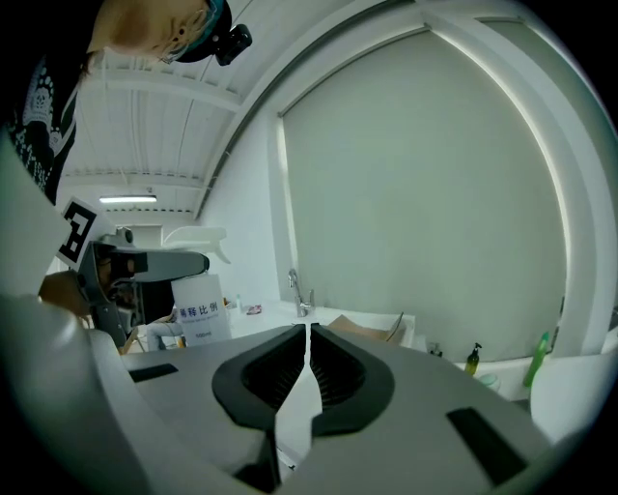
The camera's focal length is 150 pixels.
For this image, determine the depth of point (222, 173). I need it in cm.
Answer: 190.5 cm or so.
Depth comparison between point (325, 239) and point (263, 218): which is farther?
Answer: It would be point (263, 218).
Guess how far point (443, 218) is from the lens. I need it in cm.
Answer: Roughly 49.4 cm.
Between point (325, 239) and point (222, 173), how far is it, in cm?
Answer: Roughly 205.1 cm in a straight line.
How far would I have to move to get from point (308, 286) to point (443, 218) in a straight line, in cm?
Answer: About 89.8 cm.
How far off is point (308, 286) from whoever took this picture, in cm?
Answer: Depth: 103.8 cm.
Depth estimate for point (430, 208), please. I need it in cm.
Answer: 53.0 cm or so.
